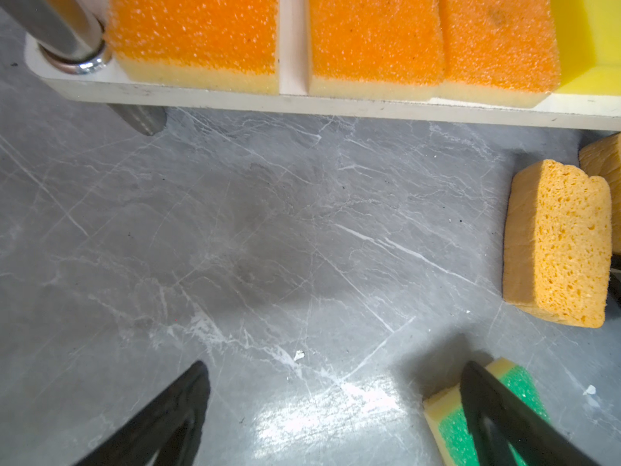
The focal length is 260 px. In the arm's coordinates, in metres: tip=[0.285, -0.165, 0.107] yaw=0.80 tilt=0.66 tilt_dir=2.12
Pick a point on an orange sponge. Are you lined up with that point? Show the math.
Orange sponge: at (375, 42)
Going straight down, the gripper lands at: (308, 328)
Offset right in the image ≈ 0.023 m
Offset up in the image ≈ 0.140 m
Image right, in the arm's axes = (cos(yaw), sin(yaw)) = (cos(0.80), sin(0.80)) = (0.697, 0.717)
Image up, in the arm's axes = (-sin(yaw), cos(yaw)) = (-0.717, 0.697)
Move = offset right × image right + offset up × image up = 0.023 × (0.697, 0.717) + 0.140 × (-0.717, 0.697) = (-0.084, 0.114) m
New position = tip + move = (0.285, -0.165) + (-0.084, 0.114) = (0.201, -0.051) m
Length of the move = √((-0.084)² + 0.114²) = 0.142 m
Lined up (within 0.02 m)? 0.142 ≥ 0.02, so no
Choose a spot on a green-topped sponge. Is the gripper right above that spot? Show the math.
Green-topped sponge: at (442, 410)
Going straight down, the gripper lands at: (308, 328)
Offset right in the image ≈ 0.081 m
Offset up in the image ≈ -0.044 m
Image right, in the arm's axes = (cos(yaw), sin(yaw)) = (cos(0.80), sin(0.80)) = (0.697, 0.717)
Image up, in the arm's axes = (-sin(yaw), cos(yaw)) = (-0.717, 0.697)
Move = offset right × image right + offset up × image up = 0.081 × (0.697, 0.717) + (-0.044) × (-0.717, 0.697) = (0.088, 0.027) m
New position = tip + move = (0.285, -0.165) + (0.088, 0.027) = (0.373, -0.138) m
Length of the move = √(0.088² + 0.027²) = 0.092 m
Lined up (within 0.02 m)? 0.092 ≥ 0.02, so no
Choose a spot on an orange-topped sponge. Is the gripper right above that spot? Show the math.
Orange-topped sponge: at (207, 44)
Going straight down, the gripper lands at: (308, 328)
Offset right in the image ≈ -0.055 m
Offset up in the image ≈ 0.128 m
Image right, in the arm's axes = (cos(yaw), sin(yaw)) = (cos(0.80), sin(0.80)) = (0.697, 0.717)
Image up, in the arm's axes = (-sin(yaw), cos(yaw)) = (-0.717, 0.697)
Move = offset right × image right + offset up × image up = -0.055 × (0.697, 0.717) + 0.128 × (-0.717, 0.697) = (-0.130, 0.050) m
New position = tip + move = (0.285, -0.165) + (-0.130, 0.050) = (0.155, -0.115) m
Length of the move = √((-0.130)² + 0.050²) = 0.139 m
Lined up (within 0.02 m)? 0.139 ≥ 0.02, so no
